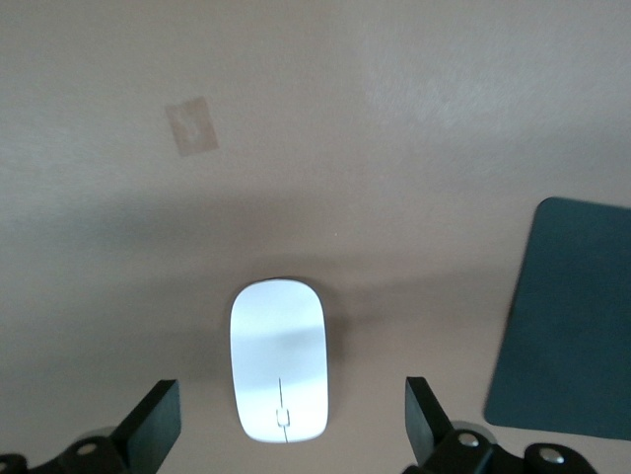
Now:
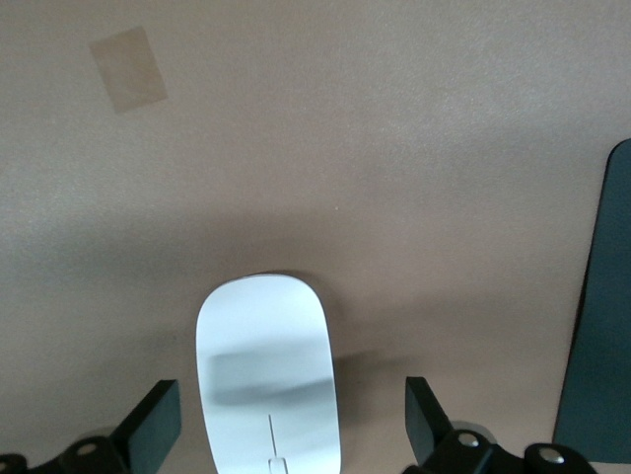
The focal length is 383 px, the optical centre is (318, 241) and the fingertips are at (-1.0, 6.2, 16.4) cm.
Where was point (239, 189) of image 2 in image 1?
[265, 216]
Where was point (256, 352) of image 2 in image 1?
[271, 337]
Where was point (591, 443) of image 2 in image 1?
[518, 411]
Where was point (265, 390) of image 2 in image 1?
[277, 360]
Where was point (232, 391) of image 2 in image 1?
[253, 361]
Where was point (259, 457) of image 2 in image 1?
[269, 409]
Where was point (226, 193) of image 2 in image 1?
[256, 218]
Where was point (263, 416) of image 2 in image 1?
[275, 378]
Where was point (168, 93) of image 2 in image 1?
[219, 145]
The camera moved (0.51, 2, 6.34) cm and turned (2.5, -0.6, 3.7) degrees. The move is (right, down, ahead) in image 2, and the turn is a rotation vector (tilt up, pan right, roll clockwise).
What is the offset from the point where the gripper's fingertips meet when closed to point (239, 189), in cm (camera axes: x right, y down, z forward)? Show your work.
Same point in image 1: (265, 216)
Lens distortion: small
Corrected for the turn = (265, 216) rotated by (-2.5, 0.6, -3.7) degrees = (268, 236)
Shift in y = 236 - 189 = 47 px
Pixels from centre = 236 - 241 = -5 px
Depth = (focal length * move down - pixels from centre * move ahead) / shift = (383 * 2 - (-5) * 6.34) / 47 = (766 - (-31.7)) / 47 = 797.7 / 47 = 17.0 cm
Right of the camera = (x - centre x) * depth / focal length = (239 - 318) * 17.0 / 383 = -3.5 cm
Down from the camera = (y - centre y) * depth / focal length = (189 - 241) * 17.0 / 383 = -2.3 cm
Offset = (right, down, depth) - fingertips = (-3.5, -2.3, 17.0) - (-1.0, 6.2, 16.4) = (-2.5, -8.5, 0.6) cm
Between the fingers? no
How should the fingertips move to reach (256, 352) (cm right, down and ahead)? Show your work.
Same point in image 1: (271, 337)
Lens distortion: small
Corrected for the turn = (271, 337) rotated by (-2.5, 0.6, -3.7) degrees = (281, 358)
Shift in x = 281 - 256 = 25 px
Pixels from centre = 281 - 318 = -37 px
Depth = (focal length * move right - pixels from centre * move ahead) / shift = (383 * 0.51 - (-37) * 6.34) / 25 = (195.33 - (-234.58)) / 25 = 429.91 / 25 = 17.2 cm
Right of the camera = (x - centre x) * depth / focal length = (256 - 318) * 17.2 / 383 = -2.8 cm
Down from the camera = (y - centre y) * depth / focal length = (352 - 241) * 17.2 / 383 = 5.0 cm
Offset = (right, down, depth) - fingertips = (-2.8, 5.0, 17.2) - (-1.0, 6.2, 16.4) = (-1.8, -1.2, 0.8) cm
Between the fingers? maybe
